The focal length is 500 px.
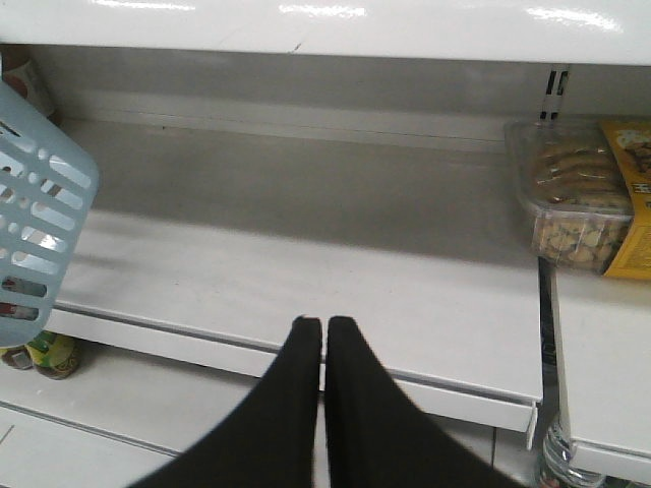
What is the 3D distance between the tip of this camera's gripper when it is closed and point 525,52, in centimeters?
16.7

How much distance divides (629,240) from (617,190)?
0.142ft

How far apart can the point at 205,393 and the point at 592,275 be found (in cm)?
57.2

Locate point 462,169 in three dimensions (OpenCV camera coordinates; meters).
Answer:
(0.169, -0.074, 0.625)

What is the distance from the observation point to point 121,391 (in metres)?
0.80

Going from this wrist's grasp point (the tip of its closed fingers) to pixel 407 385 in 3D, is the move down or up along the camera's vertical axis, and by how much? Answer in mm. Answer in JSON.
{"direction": "down", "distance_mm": 99}

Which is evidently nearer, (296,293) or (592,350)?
(592,350)

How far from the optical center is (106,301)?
532 millimetres

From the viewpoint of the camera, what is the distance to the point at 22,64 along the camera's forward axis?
717 mm

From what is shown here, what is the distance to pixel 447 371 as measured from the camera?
16.37 inches

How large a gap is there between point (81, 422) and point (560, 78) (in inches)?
31.51

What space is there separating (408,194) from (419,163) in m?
0.07

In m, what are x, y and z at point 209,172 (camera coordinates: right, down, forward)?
(-0.160, -0.078, 0.694)

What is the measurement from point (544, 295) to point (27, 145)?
0.46 meters

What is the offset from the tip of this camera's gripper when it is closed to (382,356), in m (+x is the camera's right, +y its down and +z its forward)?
(0.049, 0.079, 0.312)

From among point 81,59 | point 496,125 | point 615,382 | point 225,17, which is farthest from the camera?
point 81,59

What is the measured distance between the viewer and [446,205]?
0.58 meters

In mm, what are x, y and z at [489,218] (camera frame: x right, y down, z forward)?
(179, -12, 553)

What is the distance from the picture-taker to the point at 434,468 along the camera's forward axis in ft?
0.20

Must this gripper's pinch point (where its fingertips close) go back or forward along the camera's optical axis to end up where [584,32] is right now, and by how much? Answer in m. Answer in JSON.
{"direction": "forward", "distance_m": 0.087}

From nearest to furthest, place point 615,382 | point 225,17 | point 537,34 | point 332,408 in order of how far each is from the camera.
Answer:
1. point 332,408
2. point 537,34
3. point 225,17
4. point 615,382

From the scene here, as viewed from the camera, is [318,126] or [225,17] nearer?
[225,17]

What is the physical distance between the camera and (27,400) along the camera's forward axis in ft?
2.64

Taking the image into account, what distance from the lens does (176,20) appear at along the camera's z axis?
0.26m

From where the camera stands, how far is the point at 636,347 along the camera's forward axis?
0.42 m

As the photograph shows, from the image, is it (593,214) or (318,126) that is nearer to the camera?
(593,214)

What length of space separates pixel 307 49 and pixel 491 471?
220 mm
